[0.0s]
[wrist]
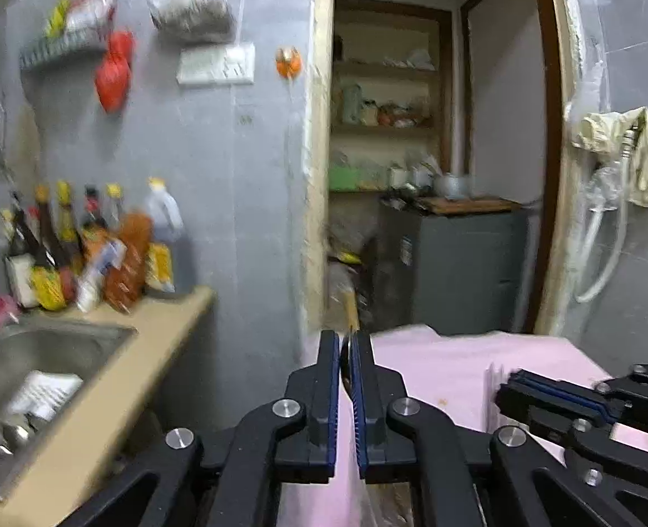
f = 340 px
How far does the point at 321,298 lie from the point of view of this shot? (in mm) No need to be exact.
810
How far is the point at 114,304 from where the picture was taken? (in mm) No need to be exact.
612
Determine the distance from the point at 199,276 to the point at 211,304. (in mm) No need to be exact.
71
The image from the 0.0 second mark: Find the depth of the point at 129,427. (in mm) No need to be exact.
332
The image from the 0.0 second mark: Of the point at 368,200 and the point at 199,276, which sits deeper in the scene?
point at 368,200
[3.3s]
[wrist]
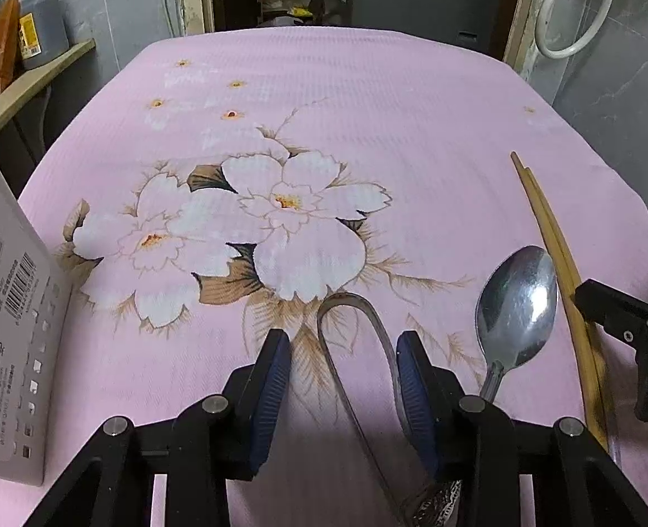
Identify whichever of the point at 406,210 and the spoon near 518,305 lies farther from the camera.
point at 406,210
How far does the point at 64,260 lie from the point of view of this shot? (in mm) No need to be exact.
149
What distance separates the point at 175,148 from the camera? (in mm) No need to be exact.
199
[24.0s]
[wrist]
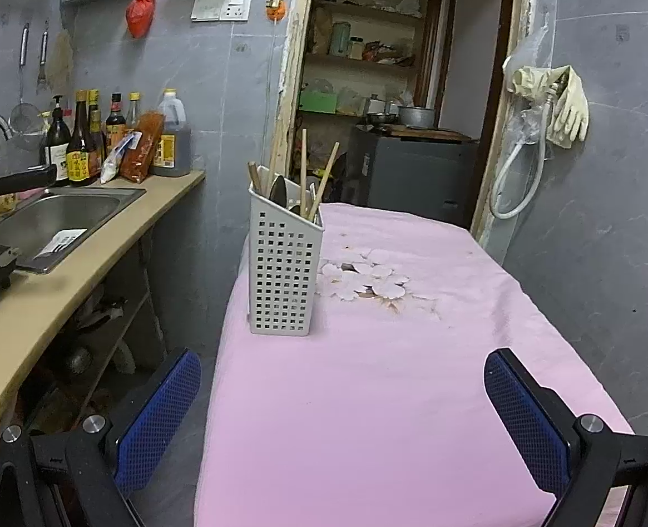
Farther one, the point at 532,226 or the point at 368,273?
point at 532,226
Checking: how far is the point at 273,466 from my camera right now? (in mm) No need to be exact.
241
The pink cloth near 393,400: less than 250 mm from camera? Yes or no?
no
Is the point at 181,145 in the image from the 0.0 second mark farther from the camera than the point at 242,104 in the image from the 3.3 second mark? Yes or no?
yes
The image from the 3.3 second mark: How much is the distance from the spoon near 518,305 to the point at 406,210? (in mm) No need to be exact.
77
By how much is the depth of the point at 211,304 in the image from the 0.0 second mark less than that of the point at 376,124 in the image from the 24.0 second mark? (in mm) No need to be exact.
823
